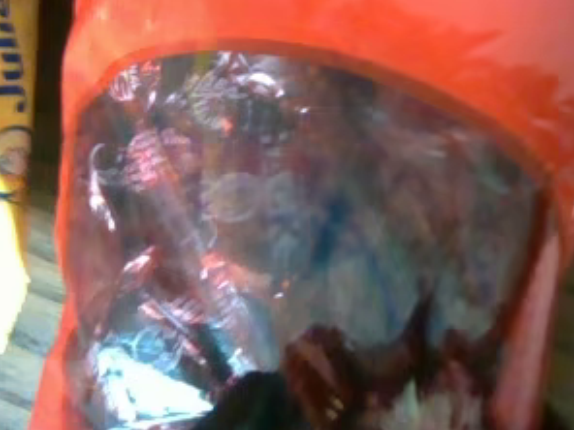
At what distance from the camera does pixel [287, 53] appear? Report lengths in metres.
It's 0.083 metres away.
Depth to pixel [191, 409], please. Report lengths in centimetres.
Its depth is about 9.3 centimetres.
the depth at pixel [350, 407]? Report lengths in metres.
Roughly 0.082 metres from the viewpoint.
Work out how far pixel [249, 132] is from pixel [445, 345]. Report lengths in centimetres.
3.8 centimetres or so.
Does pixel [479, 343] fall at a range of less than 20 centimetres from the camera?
Yes.
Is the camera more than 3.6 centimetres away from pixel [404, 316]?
Yes.
